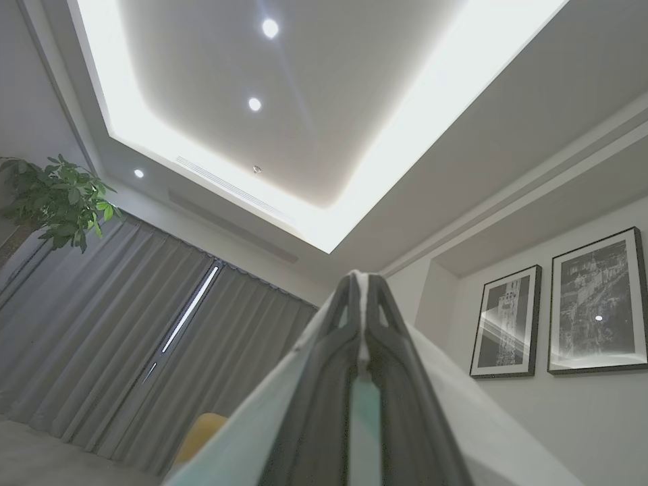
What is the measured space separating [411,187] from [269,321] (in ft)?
7.558

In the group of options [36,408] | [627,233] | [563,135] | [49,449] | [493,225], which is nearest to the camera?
[627,233]

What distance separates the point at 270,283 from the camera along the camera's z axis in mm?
3862

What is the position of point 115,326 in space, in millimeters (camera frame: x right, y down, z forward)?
(-1962, 793, 3261)

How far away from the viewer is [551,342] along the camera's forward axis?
136.7 centimetres

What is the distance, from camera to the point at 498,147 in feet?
5.731

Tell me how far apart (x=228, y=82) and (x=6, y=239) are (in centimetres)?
221.2

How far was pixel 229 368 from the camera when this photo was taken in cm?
341.4

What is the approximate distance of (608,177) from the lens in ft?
4.508

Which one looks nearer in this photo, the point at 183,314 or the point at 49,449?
the point at 49,449

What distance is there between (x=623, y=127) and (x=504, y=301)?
39.68 inches

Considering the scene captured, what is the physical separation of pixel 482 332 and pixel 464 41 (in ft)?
5.045

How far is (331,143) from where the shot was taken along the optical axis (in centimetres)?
239.5

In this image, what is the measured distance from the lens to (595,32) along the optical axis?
1.204 m

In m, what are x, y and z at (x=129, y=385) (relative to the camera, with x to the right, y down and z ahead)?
(-1.769, 1.304, 3.094)

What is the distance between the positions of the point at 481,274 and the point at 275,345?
237.2cm

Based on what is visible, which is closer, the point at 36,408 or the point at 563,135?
the point at 563,135

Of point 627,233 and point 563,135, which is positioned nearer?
point 627,233

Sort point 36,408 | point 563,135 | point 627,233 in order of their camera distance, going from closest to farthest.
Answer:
point 627,233, point 563,135, point 36,408

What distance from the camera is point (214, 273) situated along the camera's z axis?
3.764 meters

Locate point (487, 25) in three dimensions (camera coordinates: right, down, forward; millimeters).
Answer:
(741, -995, 1440)

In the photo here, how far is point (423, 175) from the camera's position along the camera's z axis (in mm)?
2105

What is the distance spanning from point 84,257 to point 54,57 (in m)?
1.794
